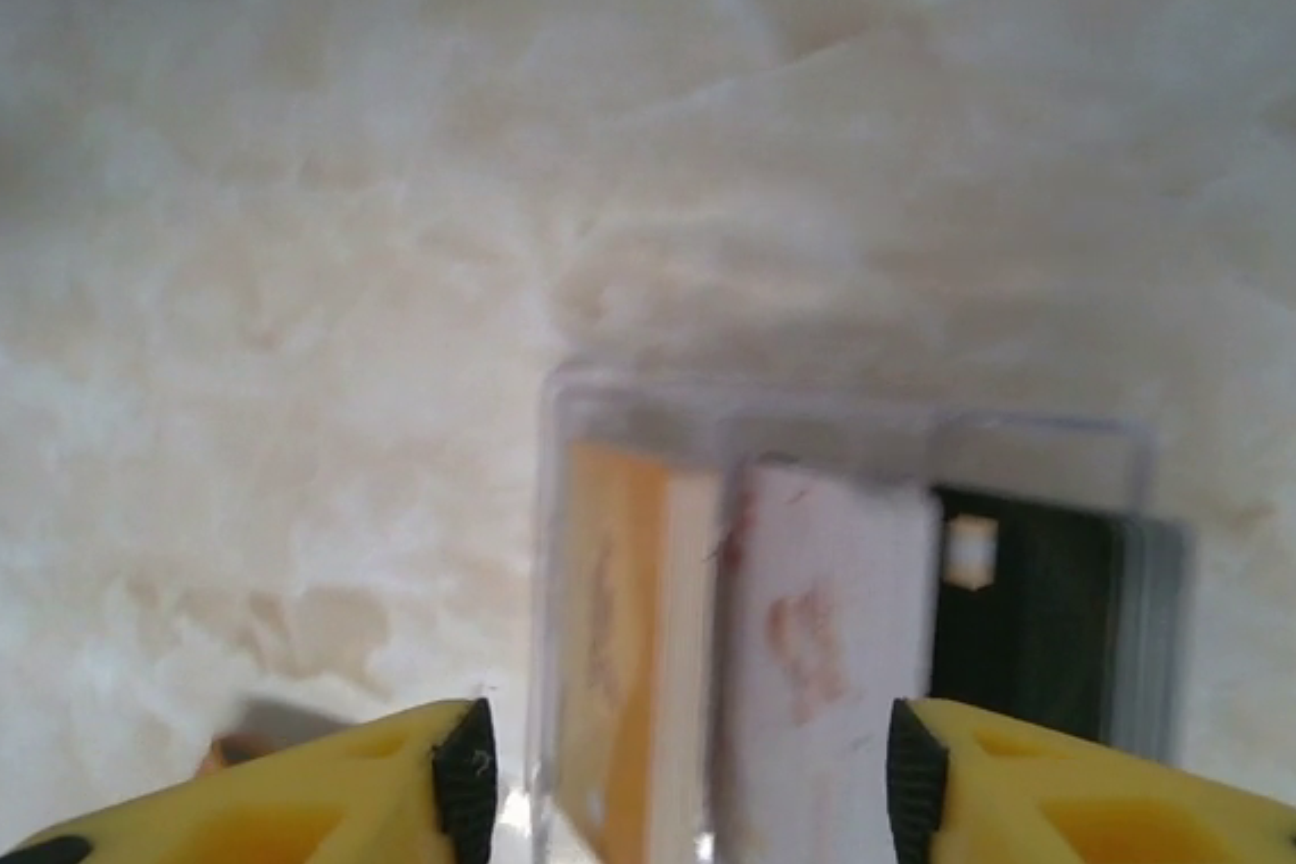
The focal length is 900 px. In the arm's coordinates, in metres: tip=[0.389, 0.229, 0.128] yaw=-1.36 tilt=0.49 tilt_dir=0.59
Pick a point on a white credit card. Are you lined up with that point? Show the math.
White credit card: at (826, 621)
Going straight down, the gripper lands at: (764, 599)
Error right in the image ≈ 0.011 m
Error up in the image ≈ -0.001 m
Image right, in the arm's axes = (cos(yaw), sin(yaw)) = (cos(-1.36), sin(-1.36)) = (0.209, -0.978)
Image up, in the arm's axes = (-sin(yaw), cos(yaw)) = (0.978, 0.209)
Move = error right × image right + error up × image up = 0.011 × (0.209, -0.978) + (-0.001) × (0.978, 0.209) = (0.001, -0.011) m
Goal = tip + move = (0.389, 0.229) + (0.001, -0.011) = (0.390, 0.218) m
Length of the move = √(0.001² + (-0.011)²) = 0.011 m
Lined up (within 0.02 m)? 0.011 < 0.02, so yes
